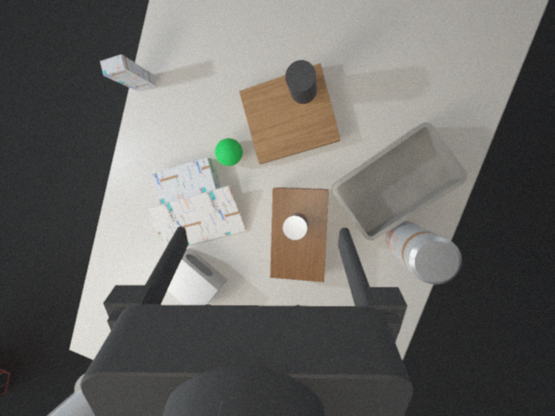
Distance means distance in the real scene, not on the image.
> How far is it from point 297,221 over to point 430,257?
Around 158 mm.
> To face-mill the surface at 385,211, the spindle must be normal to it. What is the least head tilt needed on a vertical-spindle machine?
Around 0 deg.
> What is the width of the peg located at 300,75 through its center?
Around 39 mm.
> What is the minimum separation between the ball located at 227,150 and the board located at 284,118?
Around 19 mm.
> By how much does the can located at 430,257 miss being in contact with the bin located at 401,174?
Around 5 mm.
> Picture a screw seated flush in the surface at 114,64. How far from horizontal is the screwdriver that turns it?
Around 90 deg.
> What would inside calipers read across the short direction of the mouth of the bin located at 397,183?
Around 85 mm.
